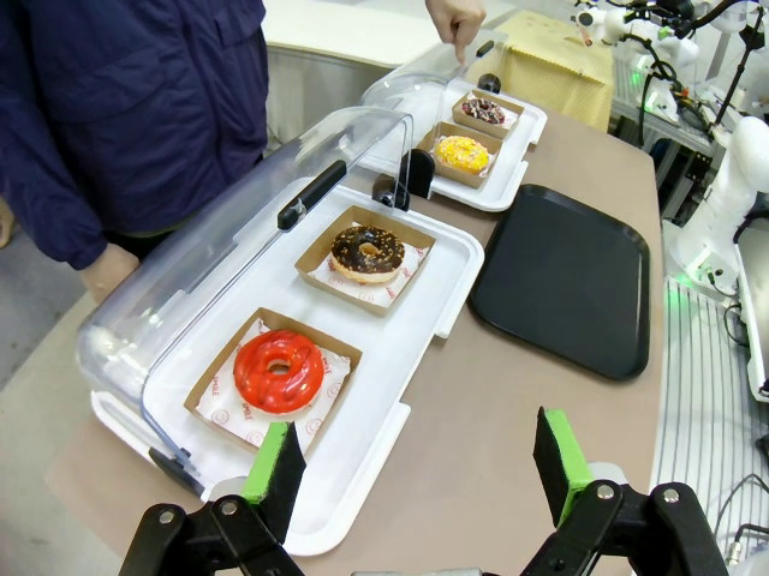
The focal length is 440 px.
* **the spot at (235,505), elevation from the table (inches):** 12
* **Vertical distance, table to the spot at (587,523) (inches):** 13
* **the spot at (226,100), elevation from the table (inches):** 6
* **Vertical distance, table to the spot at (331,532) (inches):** 1
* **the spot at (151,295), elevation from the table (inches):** 7
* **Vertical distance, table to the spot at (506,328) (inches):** 0
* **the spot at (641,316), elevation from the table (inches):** 0
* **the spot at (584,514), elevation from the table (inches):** 13
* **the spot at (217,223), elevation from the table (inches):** 7
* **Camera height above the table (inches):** 17
